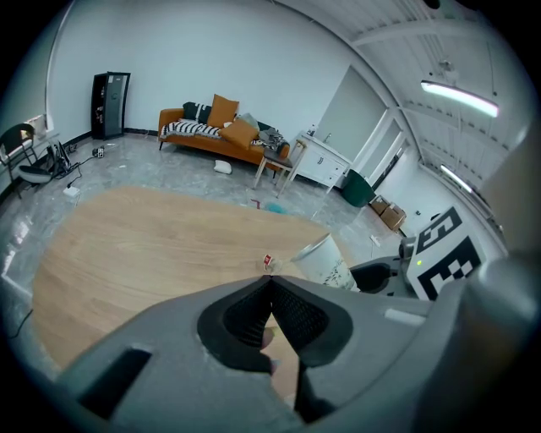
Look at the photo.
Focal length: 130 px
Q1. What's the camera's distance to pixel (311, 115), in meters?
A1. 1.847 meters or so.

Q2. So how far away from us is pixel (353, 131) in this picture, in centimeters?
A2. The camera is 221.3 centimeters from pixel (353, 131).

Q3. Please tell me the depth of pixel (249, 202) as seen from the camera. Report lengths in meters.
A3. 1.227 meters.

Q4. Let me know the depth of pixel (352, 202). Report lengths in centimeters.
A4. Its depth is about 270.3 centimeters.

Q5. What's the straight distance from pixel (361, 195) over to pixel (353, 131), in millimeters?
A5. I get 1438 millimeters.

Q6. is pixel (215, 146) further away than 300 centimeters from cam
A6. no

